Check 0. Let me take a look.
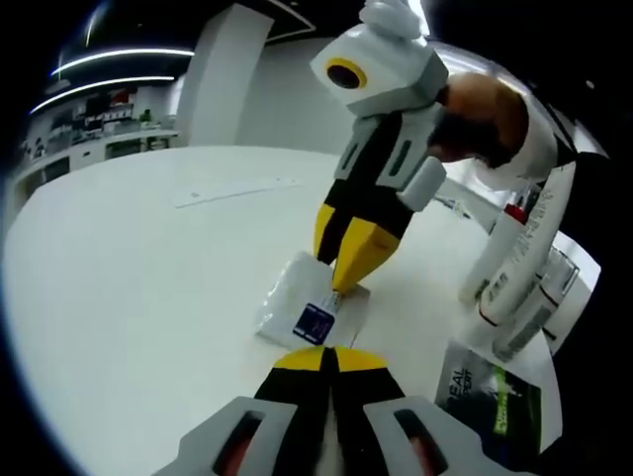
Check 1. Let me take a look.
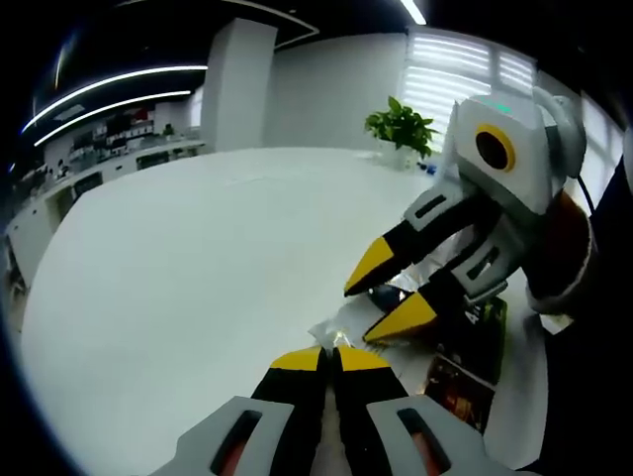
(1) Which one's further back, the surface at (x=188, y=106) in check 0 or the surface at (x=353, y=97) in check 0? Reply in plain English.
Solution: Of the two, the surface at (x=188, y=106) in check 0 and the surface at (x=353, y=97) in check 0, the farther is the surface at (x=188, y=106) in check 0.
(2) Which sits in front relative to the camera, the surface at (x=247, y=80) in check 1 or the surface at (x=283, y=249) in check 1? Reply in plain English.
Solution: Weighing the surface at (x=247, y=80) in check 1 against the surface at (x=283, y=249) in check 1 for camera distance, the nearer is the surface at (x=283, y=249) in check 1.
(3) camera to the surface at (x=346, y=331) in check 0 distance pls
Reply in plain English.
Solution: The photo places the surface at (x=346, y=331) in check 0 at a depth of 137 millimeters.
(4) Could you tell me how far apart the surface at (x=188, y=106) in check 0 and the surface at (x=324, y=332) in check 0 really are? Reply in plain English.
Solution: Straight-line distance, the surface at (x=188, y=106) in check 0 to the surface at (x=324, y=332) in check 0: 2761 millimeters.
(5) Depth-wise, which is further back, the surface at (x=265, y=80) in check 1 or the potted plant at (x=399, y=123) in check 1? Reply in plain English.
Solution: As for the surface at (x=265, y=80) in check 1 and the potted plant at (x=399, y=123) in check 1, the farther away is the surface at (x=265, y=80) in check 1.
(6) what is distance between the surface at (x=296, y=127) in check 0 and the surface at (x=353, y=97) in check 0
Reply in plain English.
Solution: Taking depth into account, the surface at (x=296, y=127) in check 0 and the surface at (x=353, y=97) in check 0 are 2914 millimeters apart.
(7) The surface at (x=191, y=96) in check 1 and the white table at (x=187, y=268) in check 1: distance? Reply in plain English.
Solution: The Euclidean distance from the surface at (x=191, y=96) in check 1 to the white table at (x=187, y=268) in check 1 measures 6123 millimeters.
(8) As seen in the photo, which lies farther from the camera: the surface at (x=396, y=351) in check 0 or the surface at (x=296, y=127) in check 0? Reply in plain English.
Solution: Of the surface at (x=396, y=351) in check 0 and the surface at (x=296, y=127) in check 0, the one farther from the camera is the surface at (x=296, y=127) in check 0.
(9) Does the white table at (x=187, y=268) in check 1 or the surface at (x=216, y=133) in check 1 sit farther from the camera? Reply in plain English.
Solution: Measured from the camera, the farther of the white table at (x=187, y=268) in check 1 and the surface at (x=216, y=133) in check 1 is the surface at (x=216, y=133) in check 1.
